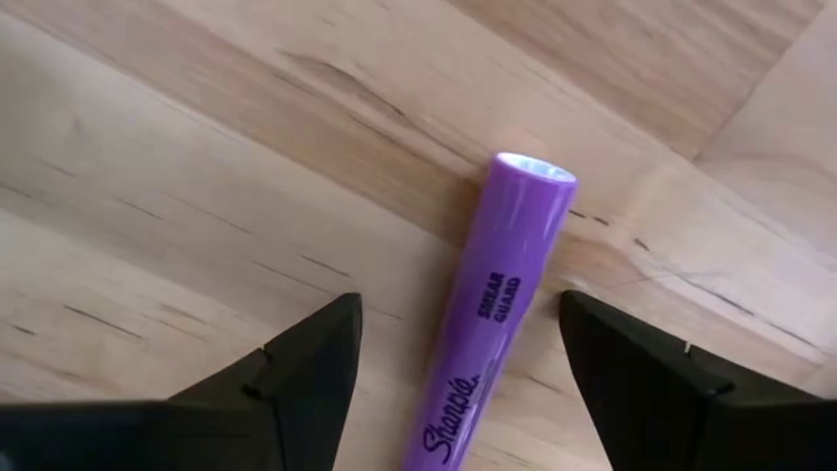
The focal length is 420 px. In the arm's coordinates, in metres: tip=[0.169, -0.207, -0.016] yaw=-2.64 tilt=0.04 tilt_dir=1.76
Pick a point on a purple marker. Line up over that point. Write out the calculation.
Purple marker: pixel (530, 187)
Going straight down, the gripper lands at: (466, 307)
Error right in the picture: about 0.009 m
Error up in the picture: about 0.036 m
Picture right, in the arm's axes = (cos(yaw), sin(yaw)) = (cos(-2.64), sin(-2.64)) = (-0.877, -0.481)
Picture up, in the arm's axes = (-sin(yaw), cos(yaw)) = (0.481, -0.877)
Move = error right * picture right + error up * picture up = 0.009 * (-0.877, -0.481) + 0.036 * (0.481, -0.877) = (0.009, -0.036) m
Target = tip + move = (0.169, -0.207) + (0.009, -0.036) = (0.178, -0.243) m
Length of the move = sqrt(0.009^2 + (-0.036)^2) = 0.037 m
Lined up to begin with (within 0.02 m)? 0.037 >= 0.02, so no
